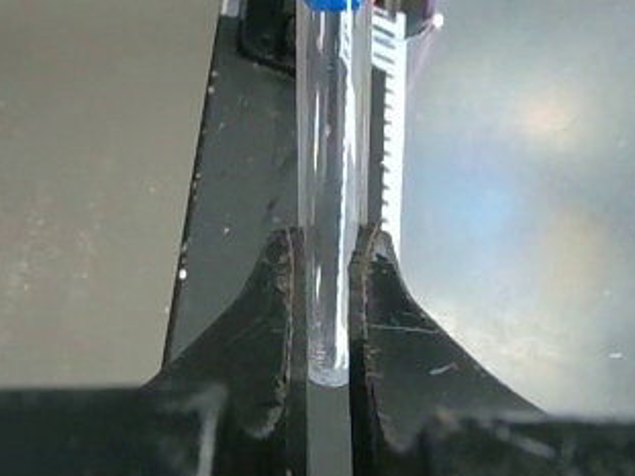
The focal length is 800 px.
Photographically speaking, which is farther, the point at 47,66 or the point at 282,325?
the point at 47,66

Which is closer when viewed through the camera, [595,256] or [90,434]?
[90,434]

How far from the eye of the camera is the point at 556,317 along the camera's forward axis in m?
0.53

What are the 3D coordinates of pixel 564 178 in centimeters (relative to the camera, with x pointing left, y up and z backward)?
(-17.7, 4.3, -56.8)

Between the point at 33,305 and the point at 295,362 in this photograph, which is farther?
the point at 33,305

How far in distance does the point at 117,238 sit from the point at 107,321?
3.9 cm

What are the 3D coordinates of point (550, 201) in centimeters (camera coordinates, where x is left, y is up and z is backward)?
(-16.2, 2.6, -55.2)

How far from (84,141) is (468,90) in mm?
272

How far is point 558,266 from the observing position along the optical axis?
53.9cm

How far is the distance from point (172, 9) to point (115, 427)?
16.32 inches

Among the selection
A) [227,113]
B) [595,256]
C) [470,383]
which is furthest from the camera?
[595,256]

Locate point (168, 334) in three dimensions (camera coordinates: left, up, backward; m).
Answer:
(0.069, -0.043, -0.377)

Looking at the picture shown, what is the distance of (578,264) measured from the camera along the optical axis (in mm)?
552

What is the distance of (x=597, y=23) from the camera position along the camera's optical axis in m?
0.65

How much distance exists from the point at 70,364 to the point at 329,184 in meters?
0.25

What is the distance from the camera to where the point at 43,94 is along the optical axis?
1.217ft

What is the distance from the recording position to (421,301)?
0.47 m

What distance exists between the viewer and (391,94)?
1.619 ft

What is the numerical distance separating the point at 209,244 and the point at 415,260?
13.3cm

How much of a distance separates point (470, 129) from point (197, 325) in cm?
24.1

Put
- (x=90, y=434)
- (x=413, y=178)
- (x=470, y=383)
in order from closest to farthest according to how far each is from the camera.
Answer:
(x=90, y=434), (x=470, y=383), (x=413, y=178)

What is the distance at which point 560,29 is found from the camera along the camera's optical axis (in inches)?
24.24

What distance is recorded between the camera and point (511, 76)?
1.858ft
